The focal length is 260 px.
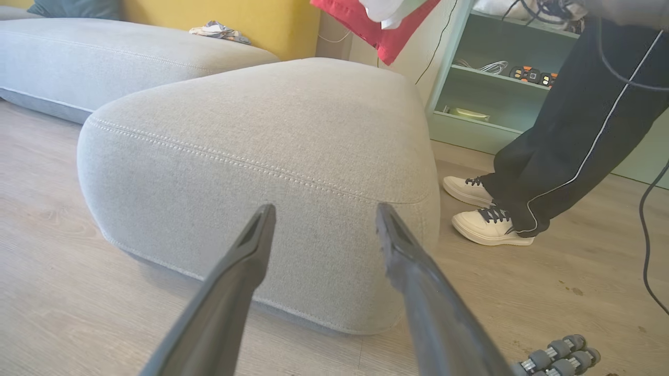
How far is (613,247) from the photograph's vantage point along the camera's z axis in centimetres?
90.4

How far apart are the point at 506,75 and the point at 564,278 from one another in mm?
1177

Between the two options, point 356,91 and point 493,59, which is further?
point 493,59

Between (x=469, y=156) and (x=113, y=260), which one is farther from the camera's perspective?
(x=469, y=156)

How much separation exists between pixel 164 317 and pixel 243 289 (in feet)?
1.728

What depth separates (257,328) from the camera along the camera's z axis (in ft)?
1.576

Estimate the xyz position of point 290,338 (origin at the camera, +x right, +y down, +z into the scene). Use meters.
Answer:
(-0.079, 0.291, 0.474)

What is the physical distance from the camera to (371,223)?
29.9 centimetres

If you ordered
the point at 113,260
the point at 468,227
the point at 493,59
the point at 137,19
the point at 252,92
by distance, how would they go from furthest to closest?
1. the point at 493,59
2. the point at 137,19
3. the point at 468,227
4. the point at 113,260
5. the point at 252,92

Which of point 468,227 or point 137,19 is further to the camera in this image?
point 137,19

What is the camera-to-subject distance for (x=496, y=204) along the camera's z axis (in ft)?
2.735

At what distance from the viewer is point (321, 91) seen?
20.14 inches

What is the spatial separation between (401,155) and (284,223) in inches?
7.38

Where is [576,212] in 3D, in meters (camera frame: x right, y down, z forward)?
(1.059, 0.132, 1.078)

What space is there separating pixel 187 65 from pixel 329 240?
2.334 ft

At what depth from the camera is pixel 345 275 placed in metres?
0.325

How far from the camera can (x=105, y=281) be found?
50.1 cm

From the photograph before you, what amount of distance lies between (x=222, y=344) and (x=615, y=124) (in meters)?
0.821

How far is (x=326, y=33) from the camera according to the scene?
55.14 inches

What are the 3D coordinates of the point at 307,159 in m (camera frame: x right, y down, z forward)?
(-0.032, -0.028, 0.323)

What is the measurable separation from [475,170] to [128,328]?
1413mm

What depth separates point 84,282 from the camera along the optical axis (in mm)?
492

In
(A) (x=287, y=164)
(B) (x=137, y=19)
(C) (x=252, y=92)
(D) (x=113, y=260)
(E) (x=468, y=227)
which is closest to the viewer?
(A) (x=287, y=164)
